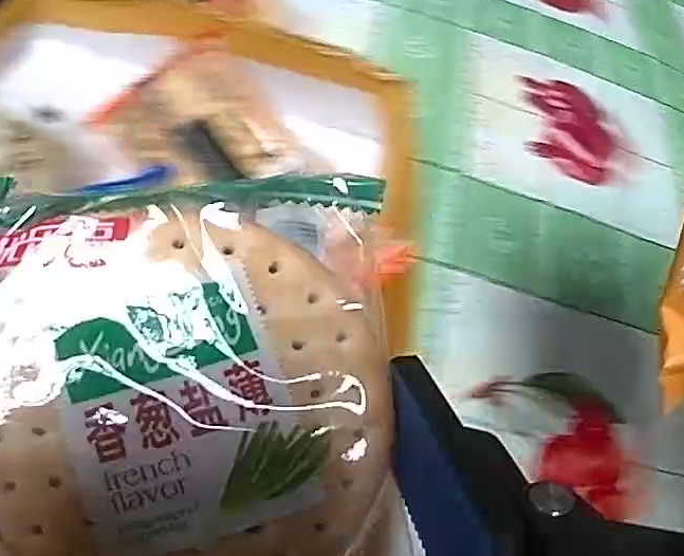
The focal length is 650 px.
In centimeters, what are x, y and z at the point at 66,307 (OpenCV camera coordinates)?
(-4.5, 0.5, 9.9)

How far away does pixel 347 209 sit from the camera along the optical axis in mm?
129

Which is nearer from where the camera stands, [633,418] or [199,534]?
[199,534]

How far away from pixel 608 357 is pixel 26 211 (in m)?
0.242

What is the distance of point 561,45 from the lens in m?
0.409

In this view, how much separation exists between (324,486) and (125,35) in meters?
0.236

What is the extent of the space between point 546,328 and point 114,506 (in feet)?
0.709

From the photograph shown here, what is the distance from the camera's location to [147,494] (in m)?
0.095

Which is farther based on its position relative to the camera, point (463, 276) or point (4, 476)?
point (463, 276)

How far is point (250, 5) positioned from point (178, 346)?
29.8cm

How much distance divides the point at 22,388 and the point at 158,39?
0.216 meters

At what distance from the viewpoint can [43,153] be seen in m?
0.197

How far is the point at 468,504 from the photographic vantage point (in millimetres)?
87

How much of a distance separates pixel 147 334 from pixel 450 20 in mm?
355

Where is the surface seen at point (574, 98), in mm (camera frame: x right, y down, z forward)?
(148, -103, 373)

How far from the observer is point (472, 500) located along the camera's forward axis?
0.087 metres

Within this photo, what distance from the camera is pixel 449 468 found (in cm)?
9.4

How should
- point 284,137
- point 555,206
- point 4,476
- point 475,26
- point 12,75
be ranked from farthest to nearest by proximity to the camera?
1. point 475,26
2. point 555,206
3. point 12,75
4. point 284,137
5. point 4,476

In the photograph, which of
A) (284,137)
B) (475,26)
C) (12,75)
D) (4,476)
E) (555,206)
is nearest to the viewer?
(4,476)

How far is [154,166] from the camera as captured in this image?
0.747ft

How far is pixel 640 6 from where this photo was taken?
486mm

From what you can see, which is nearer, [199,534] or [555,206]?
[199,534]

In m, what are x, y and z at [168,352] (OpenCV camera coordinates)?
(-0.027, 0.012, 0.101)
